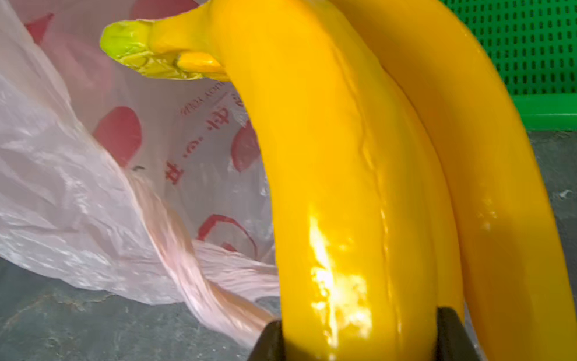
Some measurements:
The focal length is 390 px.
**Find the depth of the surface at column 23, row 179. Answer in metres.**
~0.166 m

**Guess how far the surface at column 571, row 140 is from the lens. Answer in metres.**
~0.257 m

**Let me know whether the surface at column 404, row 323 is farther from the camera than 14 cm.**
No

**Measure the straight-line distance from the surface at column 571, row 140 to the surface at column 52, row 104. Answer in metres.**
~0.307 m

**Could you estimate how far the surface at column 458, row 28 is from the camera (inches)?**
~4.3 in

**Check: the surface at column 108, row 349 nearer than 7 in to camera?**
No

